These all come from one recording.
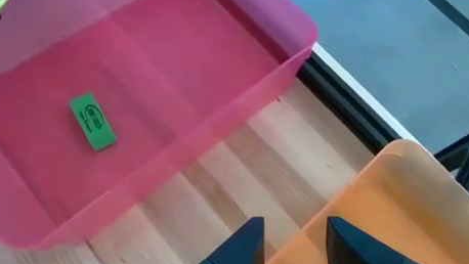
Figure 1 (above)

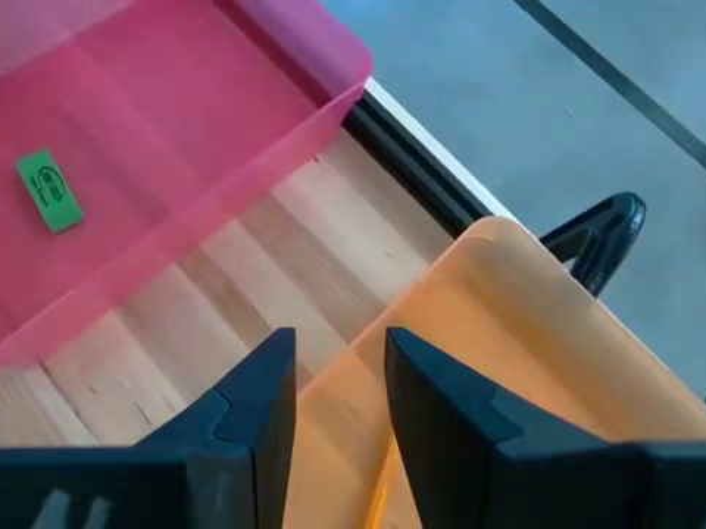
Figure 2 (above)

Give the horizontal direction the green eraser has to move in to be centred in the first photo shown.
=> Right.
